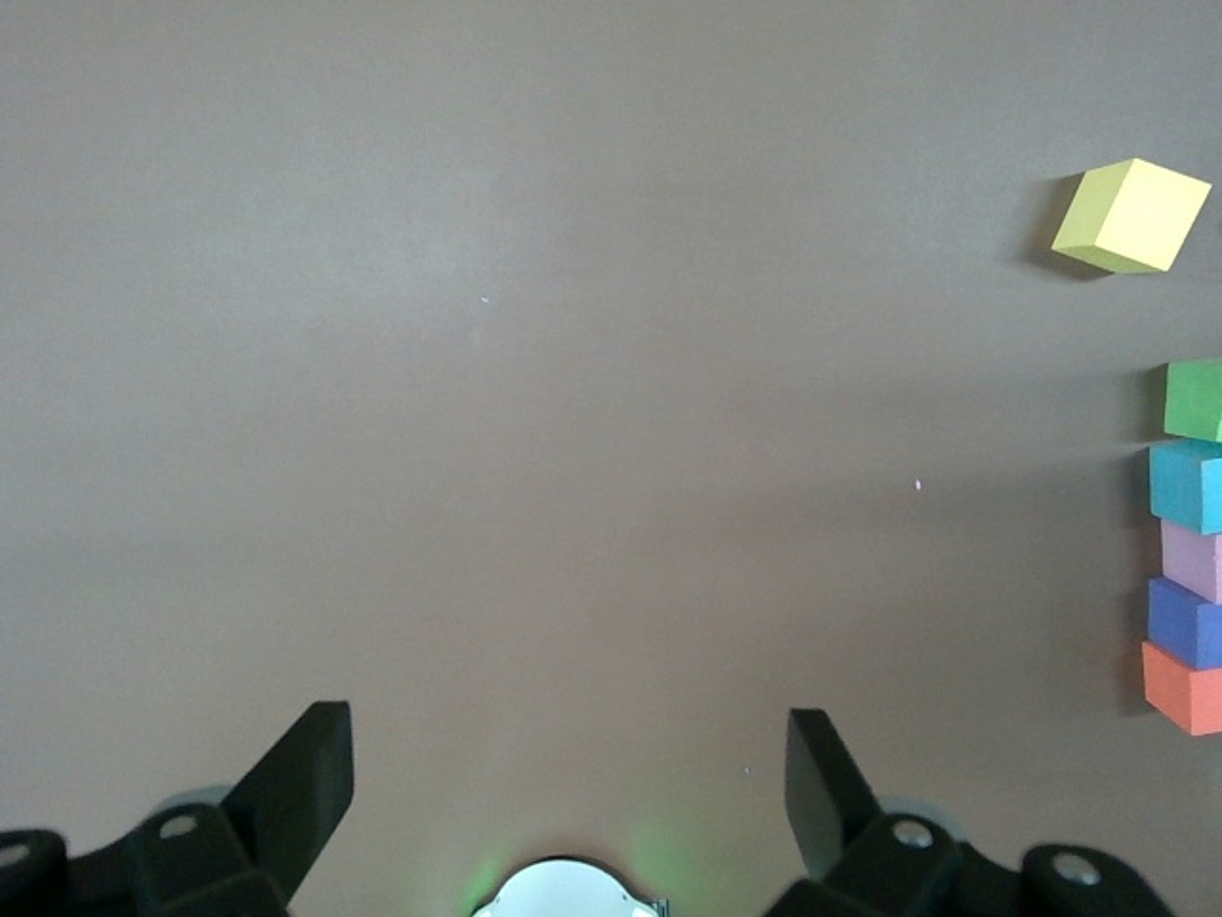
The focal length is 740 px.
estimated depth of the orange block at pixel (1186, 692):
62.3 centimeters.
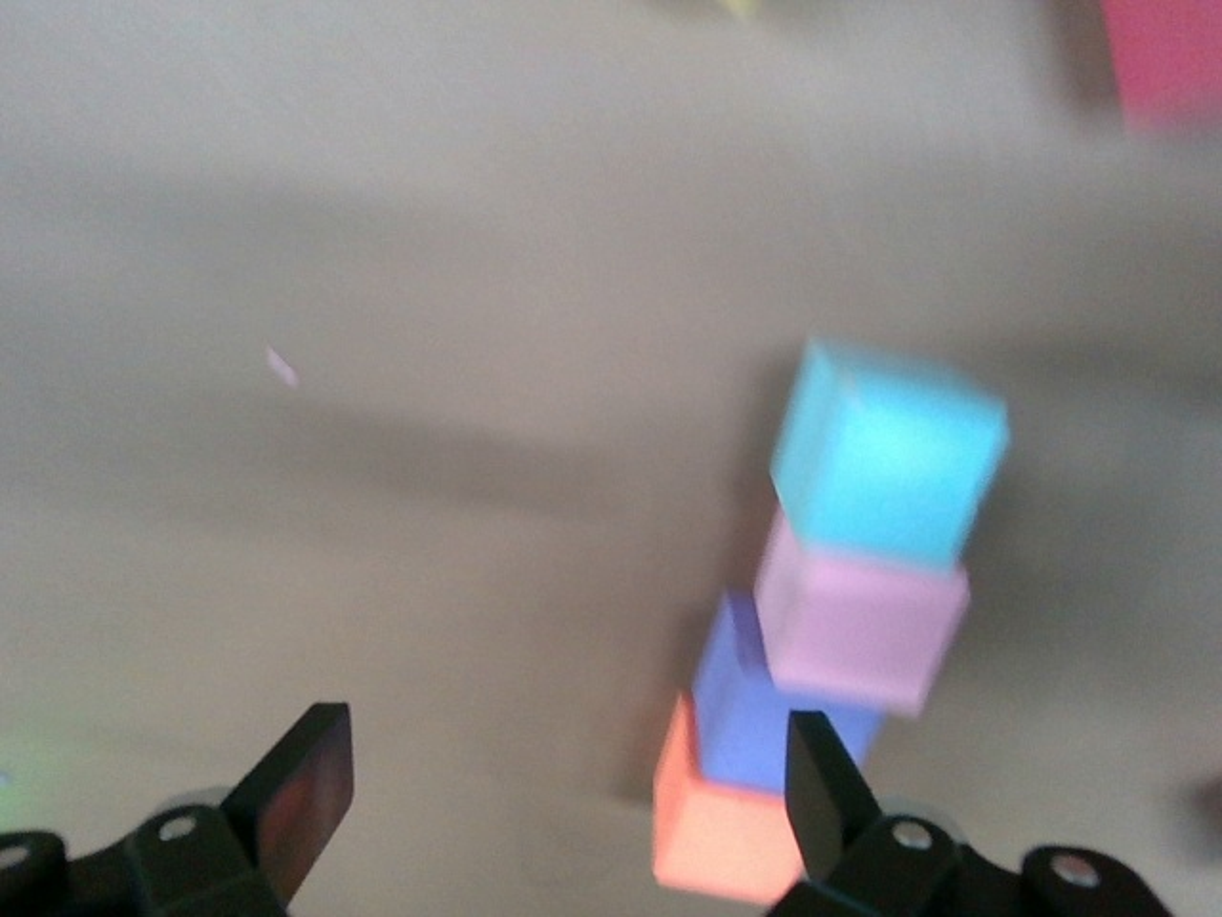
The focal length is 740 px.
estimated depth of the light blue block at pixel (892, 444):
25.5 centimeters.
